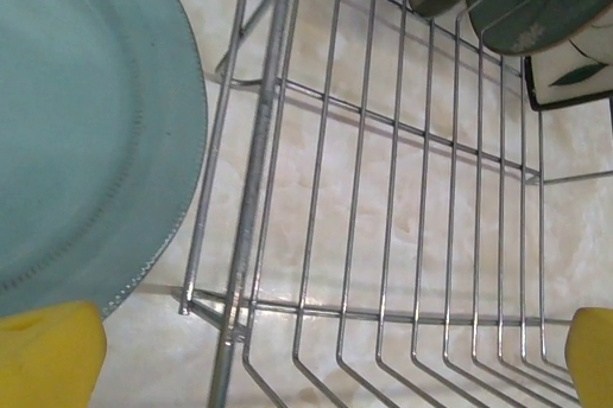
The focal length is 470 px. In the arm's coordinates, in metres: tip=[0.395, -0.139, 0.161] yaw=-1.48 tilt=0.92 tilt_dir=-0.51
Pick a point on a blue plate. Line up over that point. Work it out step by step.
Blue plate: pixel (55, 107)
Spot straight below the gripper: (140, 301)
Offset right in the picture ~ -0.046 m
Offset up in the picture ~ 0.079 m
Picture right, in the arm's axes = (cos(yaw), sin(yaw)) = (cos(-1.48), sin(-1.48)) = (0.091, -0.996)
Picture up, in the arm's axes = (-sin(yaw), cos(yaw)) = (0.996, 0.091)
Move = offset right * picture right + offset up * picture up = -0.046 * (0.091, -0.996) + 0.079 * (0.996, 0.091) = (0.074, 0.053) m
New position = tip + move = (0.395, -0.139) + (0.074, 0.053) = (0.469, -0.086) m
Distance to move = sqrt(0.074**2 + 0.053**2) = 0.091 m
Already lined up (within 0.02 m)? 0.091 >= 0.02, so no
